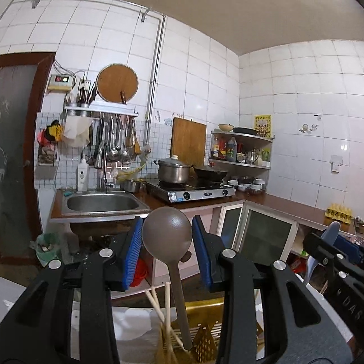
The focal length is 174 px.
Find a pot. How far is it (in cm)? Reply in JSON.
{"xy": [174, 173], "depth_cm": 124.3}
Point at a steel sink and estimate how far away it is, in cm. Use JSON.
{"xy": [102, 202], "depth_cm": 104.1}
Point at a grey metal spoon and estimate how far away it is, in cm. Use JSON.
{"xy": [167, 232], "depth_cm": 11.2}
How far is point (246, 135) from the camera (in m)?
1.667
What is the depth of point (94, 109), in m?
1.138
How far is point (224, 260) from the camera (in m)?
0.071
